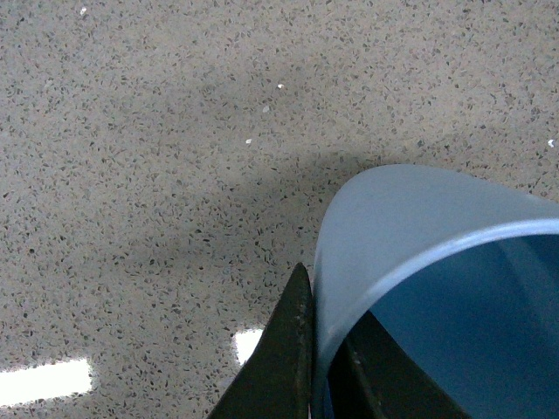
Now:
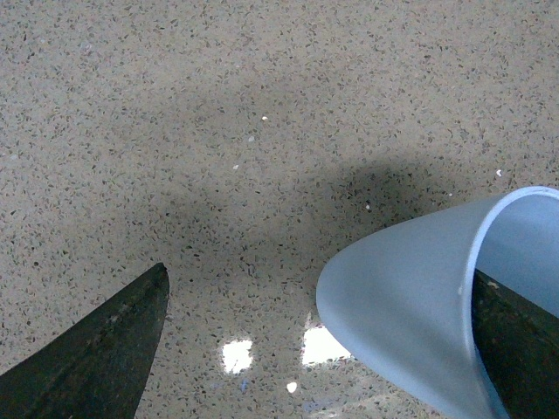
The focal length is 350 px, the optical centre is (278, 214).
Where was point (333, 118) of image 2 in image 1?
[358, 84]
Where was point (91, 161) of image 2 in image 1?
[88, 138]
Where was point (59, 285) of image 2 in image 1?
[57, 274]
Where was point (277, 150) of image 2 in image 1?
[295, 121]
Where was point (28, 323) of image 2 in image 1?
[25, 315]
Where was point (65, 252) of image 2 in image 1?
[62, 238]
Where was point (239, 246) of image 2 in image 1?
[254, 230]
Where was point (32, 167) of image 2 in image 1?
[25, 144]
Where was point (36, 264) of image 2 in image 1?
[31, 251]
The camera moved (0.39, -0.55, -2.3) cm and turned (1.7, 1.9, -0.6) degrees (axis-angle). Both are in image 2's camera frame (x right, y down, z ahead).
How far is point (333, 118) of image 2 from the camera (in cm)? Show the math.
Match in image 1: (358, 84)
Lens distortion: small
Corrected for the turn = (358, 84) rotated by (-1.7, -1.9, 0.6) degrees = (346, 97)
Disparity in y = 97 - 118 = -21 px
Pixels from centre = 97 - 214 = -117 px
Depth = (focal length × move down - pixels from centre × move ahead) / disparity = (350 × (-0.55) - (-117) × (-2.3)) / (-21) = (-192.5 - 269.1) / (-21) = -461.6 / (-21) = 22.0 cm
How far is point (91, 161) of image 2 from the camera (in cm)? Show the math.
Match in image 1: (88, 138)
Lens distortion: small
Corrected for the turn = (88, 138) rotated by (-1.7, -1.9, 0.6) degrees = (75, 145)
Disparity in x = 75 - 91 = -16 px
Pixels from centre = 75 - 278 = -203 px
Depth = (focal length × move right - pixels from centre × move ahead) / disparity = (350 × 0.39 - (-203) × (-2.3)) / (-16) = (136.5 - 466.9) / (-16) = -330.4 / (-16) = 20.6 cm
